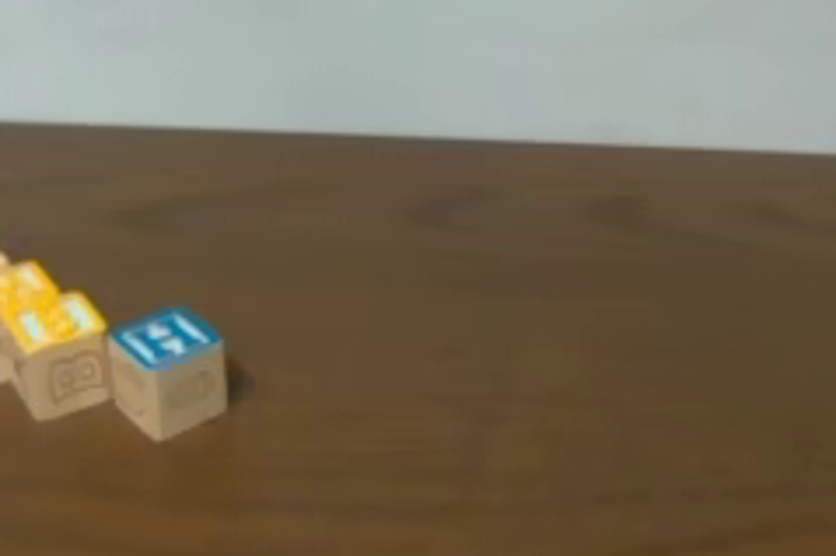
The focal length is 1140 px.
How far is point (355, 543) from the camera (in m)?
0.347
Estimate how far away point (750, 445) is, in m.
0.395
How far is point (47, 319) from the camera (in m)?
0.392
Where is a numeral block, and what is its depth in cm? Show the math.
Pixel: (169, 358)
Endpoints: (113, 395), (223, 351)
Size in the image = sqrt((223 - 113)^2 + (395 - 351)^2) = 118 px
Real size: about 4.1 cm
Distance = focal length * real size / size in the image = 1140 * 4.1 / 118 = 39.6 cm
